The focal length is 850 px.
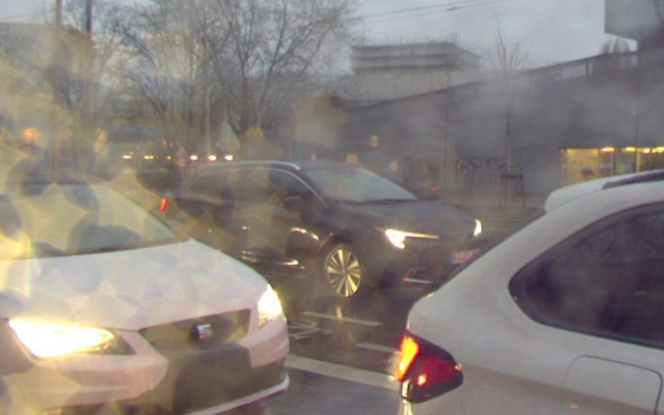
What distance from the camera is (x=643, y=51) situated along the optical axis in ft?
149

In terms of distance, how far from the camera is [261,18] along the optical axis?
72079mm

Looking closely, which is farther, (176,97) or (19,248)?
(176,97)

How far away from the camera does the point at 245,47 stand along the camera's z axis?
71787mm

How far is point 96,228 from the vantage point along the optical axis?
256 inches

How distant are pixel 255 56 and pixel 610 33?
3559 cm

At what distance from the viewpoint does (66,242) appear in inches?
251

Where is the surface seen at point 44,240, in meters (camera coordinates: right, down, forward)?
(-1.99, 0.22, 6.33)

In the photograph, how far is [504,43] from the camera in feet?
82.7

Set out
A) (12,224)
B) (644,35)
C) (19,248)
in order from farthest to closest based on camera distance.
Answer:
(644,35) → (12,224) → (19,248)

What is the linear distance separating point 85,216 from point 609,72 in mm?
40742

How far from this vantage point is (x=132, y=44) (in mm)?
73378

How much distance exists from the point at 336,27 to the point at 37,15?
25.5m

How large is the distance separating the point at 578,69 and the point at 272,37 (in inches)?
1334

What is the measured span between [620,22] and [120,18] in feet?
156

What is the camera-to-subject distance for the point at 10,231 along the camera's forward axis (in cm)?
709

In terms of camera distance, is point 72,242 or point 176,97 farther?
point 176,97

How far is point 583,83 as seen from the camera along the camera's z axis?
146ft

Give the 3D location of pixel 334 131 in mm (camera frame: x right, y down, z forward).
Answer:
(309, -5236, 60383)

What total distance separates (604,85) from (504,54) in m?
20.5

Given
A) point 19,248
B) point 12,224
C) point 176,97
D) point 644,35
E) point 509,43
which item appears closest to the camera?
point 19,248

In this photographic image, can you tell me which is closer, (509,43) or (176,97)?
(509,43)

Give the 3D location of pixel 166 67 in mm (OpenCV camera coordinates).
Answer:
(-12557, -10568, 67353)
